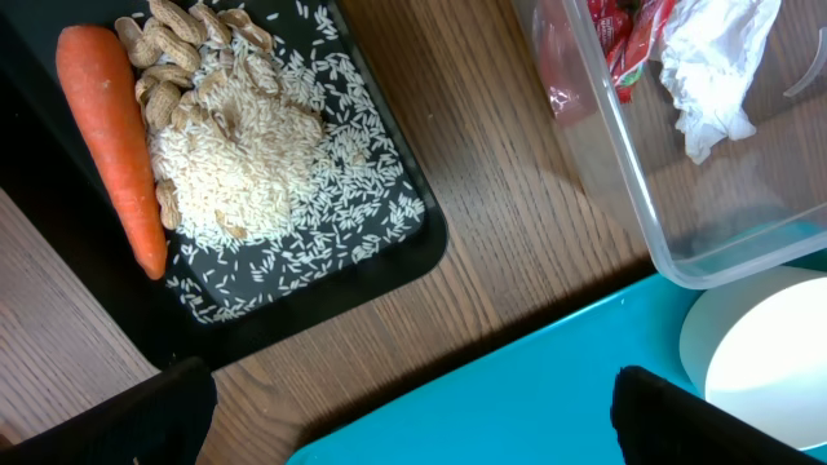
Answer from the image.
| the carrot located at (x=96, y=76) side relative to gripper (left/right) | left |
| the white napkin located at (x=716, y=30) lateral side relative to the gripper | right |
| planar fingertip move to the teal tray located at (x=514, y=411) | right 7.3cm, down 17.8cm |
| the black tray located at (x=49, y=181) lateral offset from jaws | left 19.7cm |
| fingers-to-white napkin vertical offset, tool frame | up 7.2cm |
